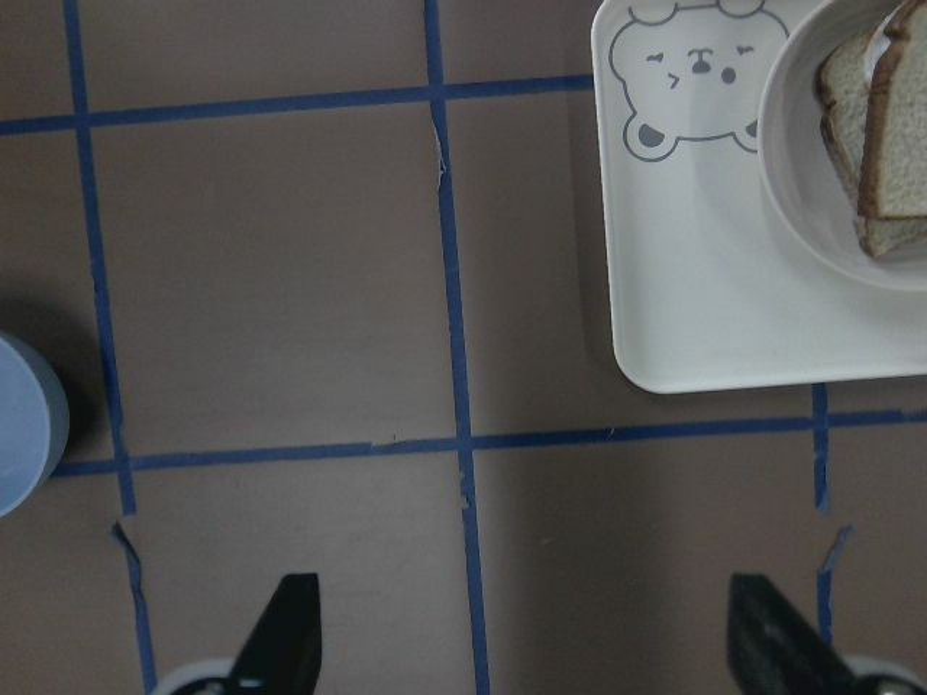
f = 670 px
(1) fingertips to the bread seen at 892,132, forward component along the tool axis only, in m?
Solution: 0.228 meters
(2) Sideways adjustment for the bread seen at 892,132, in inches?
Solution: 8.6 inches right
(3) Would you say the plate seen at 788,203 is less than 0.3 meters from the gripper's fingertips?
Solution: no
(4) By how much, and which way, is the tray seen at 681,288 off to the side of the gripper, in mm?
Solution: 130 millimeters right
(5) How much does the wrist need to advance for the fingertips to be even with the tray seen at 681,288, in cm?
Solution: 30.5 centimeters
